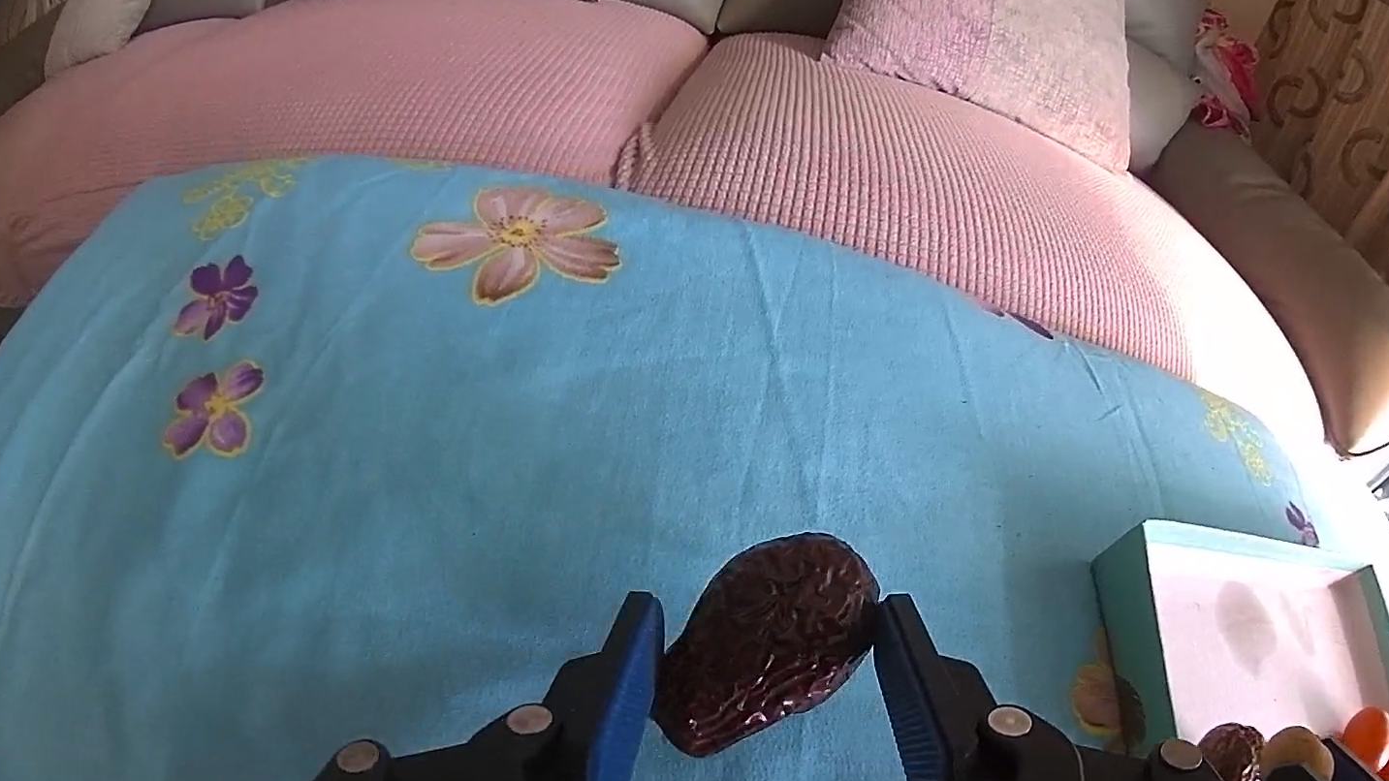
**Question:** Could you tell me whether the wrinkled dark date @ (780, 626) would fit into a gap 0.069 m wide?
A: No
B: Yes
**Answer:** B: Yes

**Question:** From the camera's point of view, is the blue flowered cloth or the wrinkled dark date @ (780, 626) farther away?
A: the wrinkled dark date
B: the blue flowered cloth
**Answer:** B: the blue flowered cloth

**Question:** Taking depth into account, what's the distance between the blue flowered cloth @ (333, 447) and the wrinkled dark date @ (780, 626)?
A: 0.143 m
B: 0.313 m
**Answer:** A: 0.143 m

